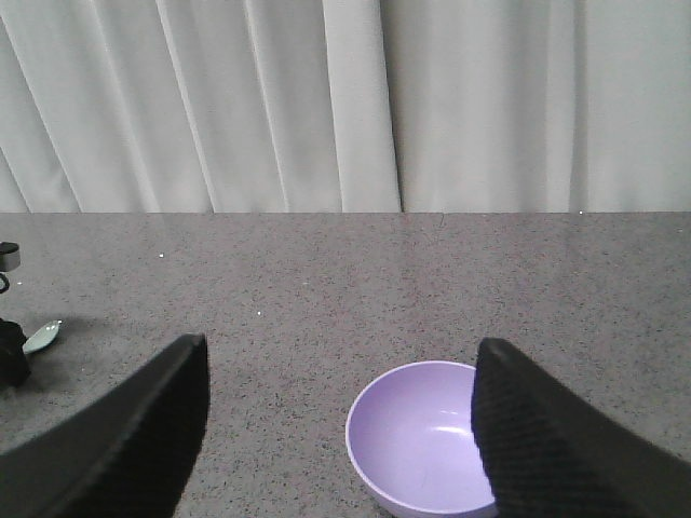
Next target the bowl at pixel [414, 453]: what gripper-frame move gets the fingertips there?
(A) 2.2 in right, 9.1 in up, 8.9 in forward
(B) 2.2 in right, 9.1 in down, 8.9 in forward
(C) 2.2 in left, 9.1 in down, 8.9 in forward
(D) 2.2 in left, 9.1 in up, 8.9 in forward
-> B
